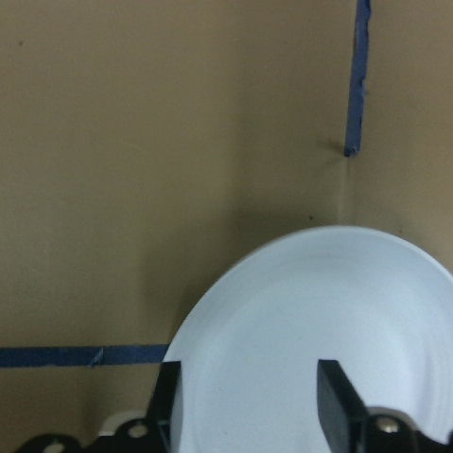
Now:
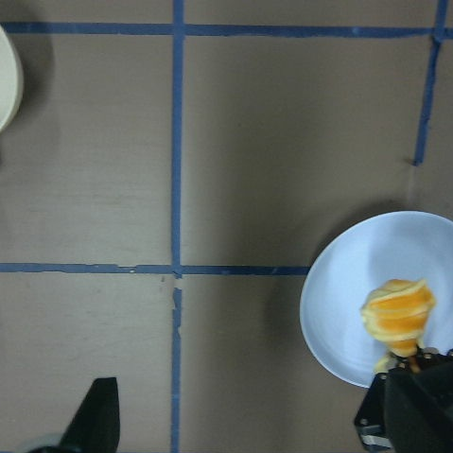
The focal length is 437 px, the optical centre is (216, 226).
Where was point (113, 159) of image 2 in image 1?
out of view
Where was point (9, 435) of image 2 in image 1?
out of view
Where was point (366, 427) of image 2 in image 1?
out of view
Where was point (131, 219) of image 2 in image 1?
out of view
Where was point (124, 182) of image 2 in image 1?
out of view
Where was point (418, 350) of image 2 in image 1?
on the gripper
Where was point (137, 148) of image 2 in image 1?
out of view
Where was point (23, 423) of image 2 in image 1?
out of view
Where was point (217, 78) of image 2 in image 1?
out of view
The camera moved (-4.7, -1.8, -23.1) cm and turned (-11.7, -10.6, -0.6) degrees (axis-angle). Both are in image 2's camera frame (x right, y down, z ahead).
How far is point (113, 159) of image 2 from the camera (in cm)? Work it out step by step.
Match in image 1: out of view, so can't triangulate
Depth by eye ≈ 44.0 cm
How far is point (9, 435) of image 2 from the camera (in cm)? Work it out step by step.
Match in image 1: out of view, so can't triangulate
Depth by eye ≈ 51.8 cm
